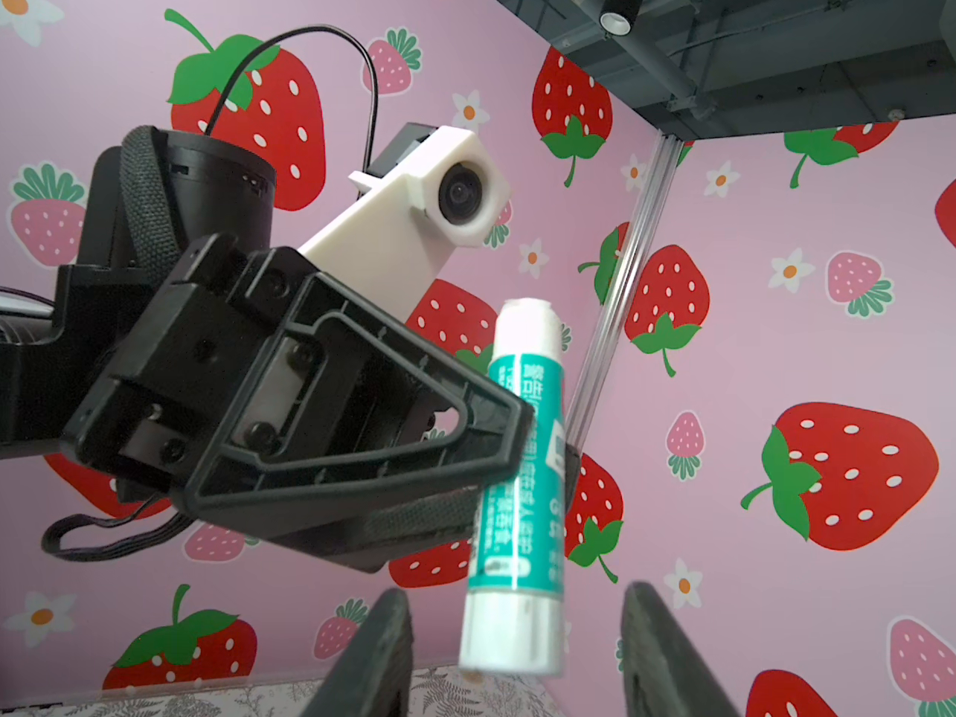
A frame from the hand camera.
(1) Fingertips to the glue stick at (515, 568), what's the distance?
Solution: 1 centimetre
